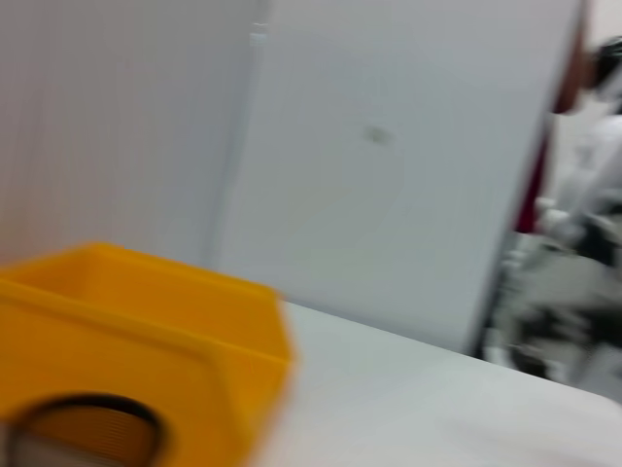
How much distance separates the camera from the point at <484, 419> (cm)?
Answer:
About 63.2 centimetres.
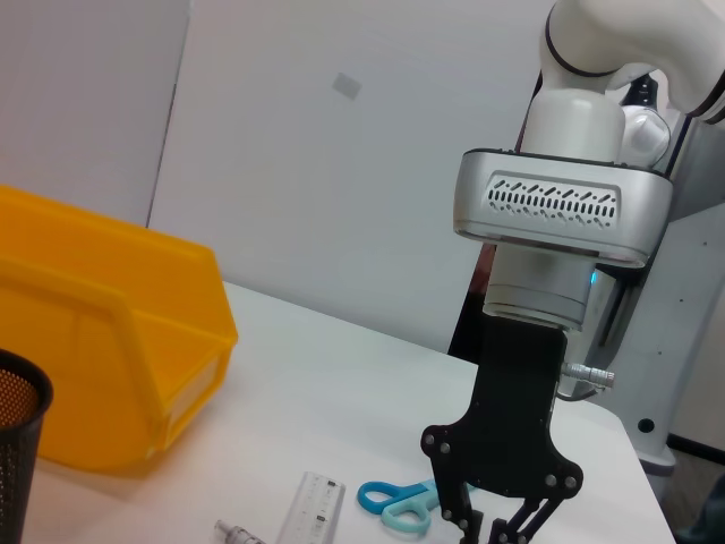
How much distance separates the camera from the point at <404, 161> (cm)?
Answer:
About 80.4 centimetres.
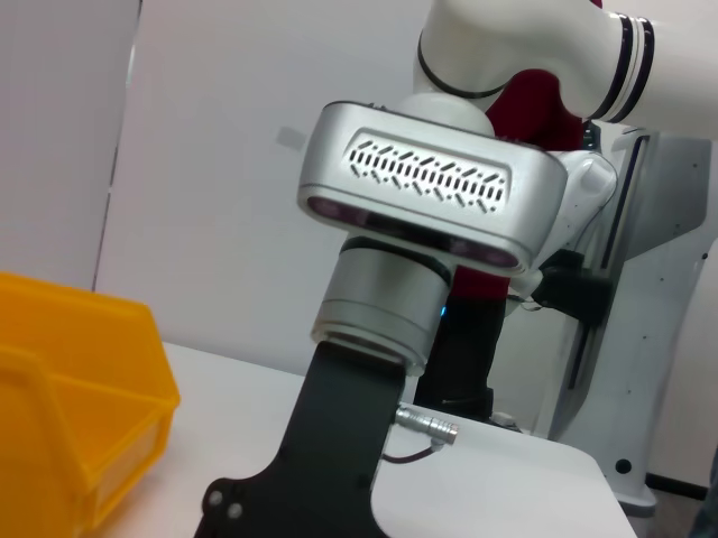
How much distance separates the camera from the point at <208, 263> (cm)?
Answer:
About 80.7 centimetres.
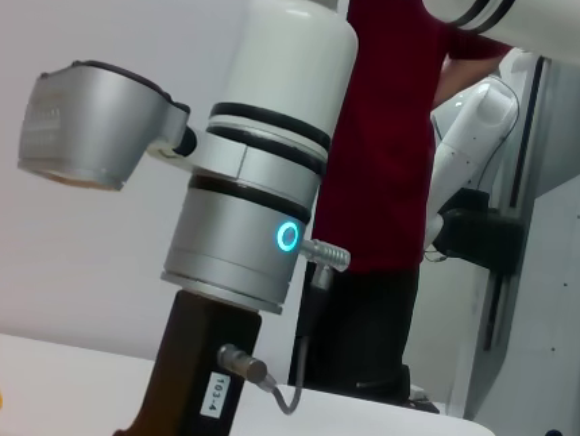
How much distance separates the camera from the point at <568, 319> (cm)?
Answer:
About 201.0 centimetres.
